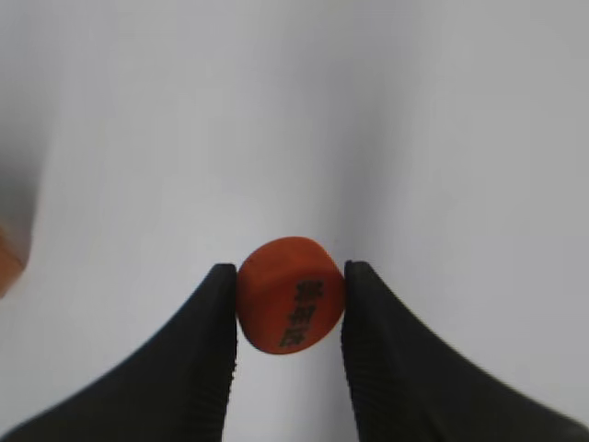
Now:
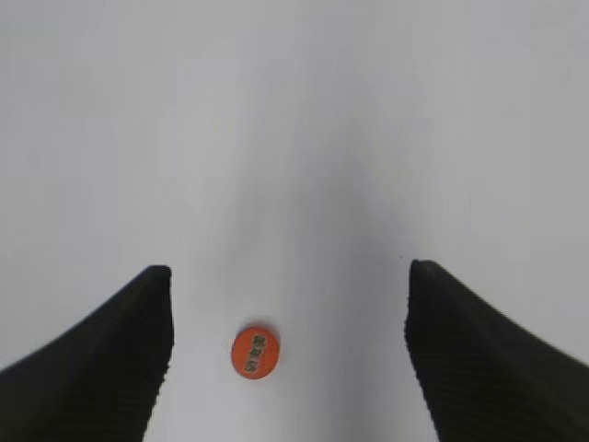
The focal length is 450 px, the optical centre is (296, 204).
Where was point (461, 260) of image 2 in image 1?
[440, 227]
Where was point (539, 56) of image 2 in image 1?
[532, 62]
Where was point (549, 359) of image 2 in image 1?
on the gripper
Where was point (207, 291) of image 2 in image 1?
[245, 237]
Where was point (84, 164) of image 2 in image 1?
[149, 128]
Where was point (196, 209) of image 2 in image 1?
[239, 172]
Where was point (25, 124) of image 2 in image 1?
[100, 90]
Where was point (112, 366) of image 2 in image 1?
on the gripper
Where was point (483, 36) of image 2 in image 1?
[489, 39]
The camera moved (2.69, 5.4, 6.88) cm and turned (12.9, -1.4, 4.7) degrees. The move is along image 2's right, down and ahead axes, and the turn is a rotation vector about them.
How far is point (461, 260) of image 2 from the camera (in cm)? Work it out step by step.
Same point in image 1: (440, 227)
Lens distortion: small
With the camera's turn undone = (440, 227) rotated by (-12.9, 1.4, -4.7) degrees = (463, 319)
Disparity in y = 319 − 260 = 59 px
Pixels from centre = 319 − 204 = 115 px
Depth = (focal length × move down − pixels from centre × move ahead) / disparity = (450 × 5.4 − 115 × 6.88) / 59 = (2430 − 791.2) / 59 = 1638.8 / 59 = 27.8 cm
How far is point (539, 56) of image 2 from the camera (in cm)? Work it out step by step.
Same point in image 1: (532, 62)
Lens distortion: small
With the camera's turn undone = (532, 62) rotated by (-12.9, 1.4, -4.7) degrees = (526, 148)
Disparity in y = 148 − 56 = 92 px
Pixels from centre = 148 − 204 = -56 px
Depth = (focal length × move down − pixels from centre × move ahead) / disparity = (450 × 5.4 − (-56) × 6.88) / 92 = (2430 − (-385.28)) / 92 = 2815.28 / 92 = 30.6 cm
